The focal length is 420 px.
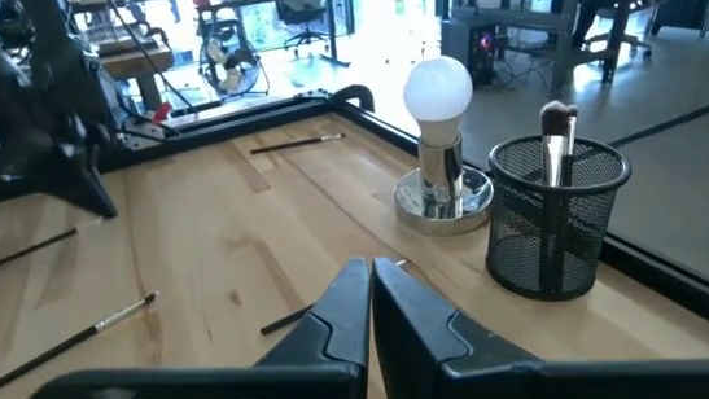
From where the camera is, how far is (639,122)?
8.701 ft

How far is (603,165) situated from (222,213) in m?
0.366

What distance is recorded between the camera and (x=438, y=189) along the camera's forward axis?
0.406 metres

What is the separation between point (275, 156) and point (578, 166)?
0.394 meters

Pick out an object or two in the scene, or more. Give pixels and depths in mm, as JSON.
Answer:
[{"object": "table", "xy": [345, 224], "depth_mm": 432}]

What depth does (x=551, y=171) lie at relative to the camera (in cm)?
31.6

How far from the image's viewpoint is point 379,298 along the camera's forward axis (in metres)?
0.091

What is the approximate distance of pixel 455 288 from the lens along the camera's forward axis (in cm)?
34.2

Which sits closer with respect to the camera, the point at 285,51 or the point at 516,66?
the point at 516,66

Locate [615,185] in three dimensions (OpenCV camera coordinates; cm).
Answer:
(16.3, -0.8, 27.1)

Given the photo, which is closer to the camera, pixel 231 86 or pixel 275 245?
pixel 275 245

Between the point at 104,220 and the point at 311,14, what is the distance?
4.498m

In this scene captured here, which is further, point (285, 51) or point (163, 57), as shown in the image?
point (285, 51)

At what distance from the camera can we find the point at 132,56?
1452 millimetres

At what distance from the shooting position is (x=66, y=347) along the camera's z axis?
1.020 ft

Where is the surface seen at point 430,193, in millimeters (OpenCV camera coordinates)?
(73, -6, 411)

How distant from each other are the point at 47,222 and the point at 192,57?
3.697m

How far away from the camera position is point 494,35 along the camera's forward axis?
3.344 meters
